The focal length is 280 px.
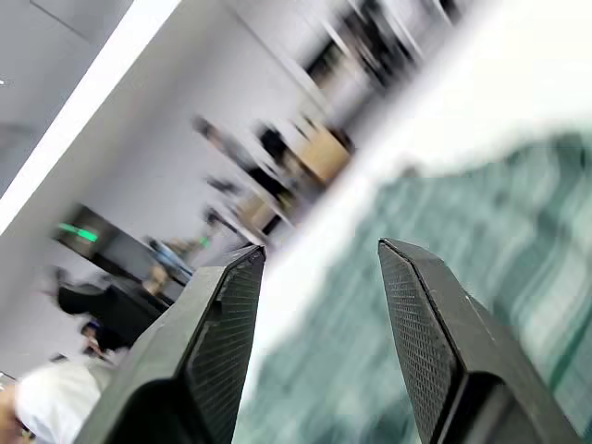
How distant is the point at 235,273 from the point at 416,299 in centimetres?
4.7

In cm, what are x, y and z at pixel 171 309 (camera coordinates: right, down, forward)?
(-3.1, 1.6, 6.4)

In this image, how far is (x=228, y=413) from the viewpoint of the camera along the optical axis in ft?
0.226

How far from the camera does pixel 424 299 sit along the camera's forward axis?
0.066 m

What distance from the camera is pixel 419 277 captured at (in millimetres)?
71

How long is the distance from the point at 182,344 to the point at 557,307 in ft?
0.678

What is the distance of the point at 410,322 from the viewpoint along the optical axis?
0.244ft

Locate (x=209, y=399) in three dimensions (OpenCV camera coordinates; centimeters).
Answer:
(-2.1, 3.5, 6.0)

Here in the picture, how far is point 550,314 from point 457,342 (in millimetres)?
163

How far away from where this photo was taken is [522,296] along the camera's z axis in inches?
7.24

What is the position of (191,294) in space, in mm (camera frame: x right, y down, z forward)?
(-28, 14, 68)

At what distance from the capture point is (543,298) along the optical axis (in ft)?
0.572

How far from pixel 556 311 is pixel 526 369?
0.520ft

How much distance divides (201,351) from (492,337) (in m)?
0.059

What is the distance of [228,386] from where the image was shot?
69mm

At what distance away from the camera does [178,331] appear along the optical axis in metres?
0.059

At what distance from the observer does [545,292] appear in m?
0.175
